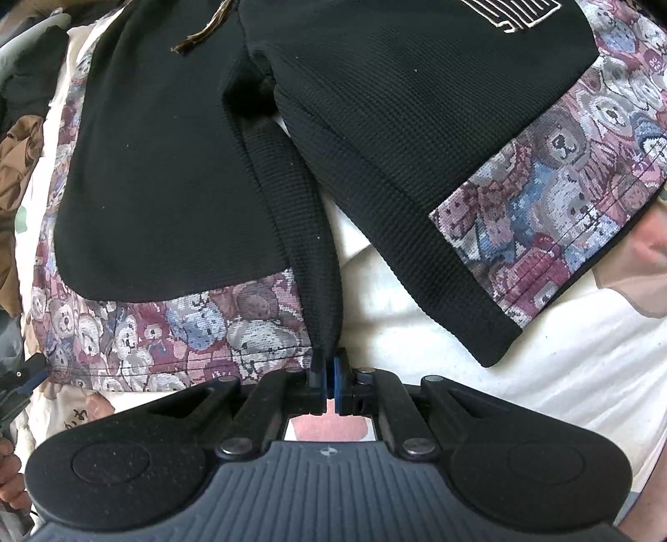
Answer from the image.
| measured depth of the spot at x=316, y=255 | 0.133 m. |
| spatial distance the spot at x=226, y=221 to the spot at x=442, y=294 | 0.111 m. |
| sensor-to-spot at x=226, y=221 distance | 0.149 m. |
